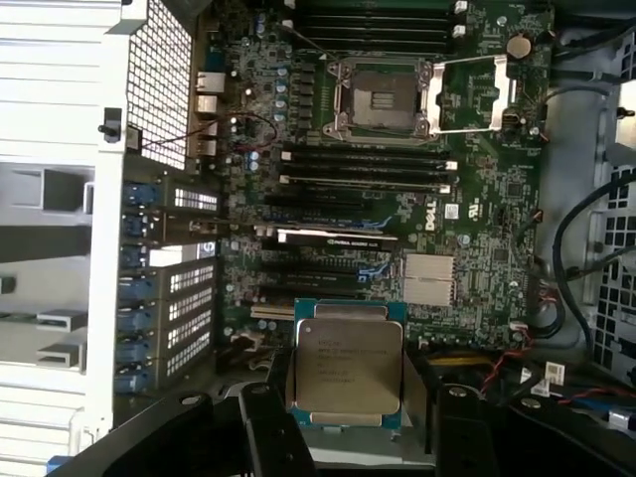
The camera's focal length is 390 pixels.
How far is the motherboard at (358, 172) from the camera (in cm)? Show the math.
Physical size ≈ 30.0 cm
Opposite edges: (206, 171), (539, 174)
Apparent size = √((539 − 206)² + (174 − 171)²) = 333 px
Depth = focal length × physical size / apparent size = 390 × 30.0 / 333 = 35.1 cm
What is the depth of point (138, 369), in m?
0.255
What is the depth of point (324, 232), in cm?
29.1
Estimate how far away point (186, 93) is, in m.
0.321
